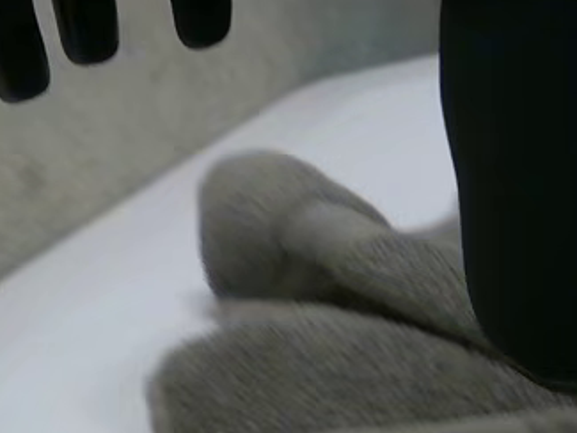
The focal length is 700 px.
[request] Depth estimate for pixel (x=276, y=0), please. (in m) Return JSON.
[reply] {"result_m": 0.972}
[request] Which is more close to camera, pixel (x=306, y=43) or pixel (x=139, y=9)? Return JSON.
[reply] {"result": "pixel (x=139, y=9)"}
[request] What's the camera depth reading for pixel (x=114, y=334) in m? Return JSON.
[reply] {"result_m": 0.459}
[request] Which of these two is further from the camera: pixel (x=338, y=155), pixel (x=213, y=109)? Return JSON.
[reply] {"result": "pixel (x=213, y=109)"}
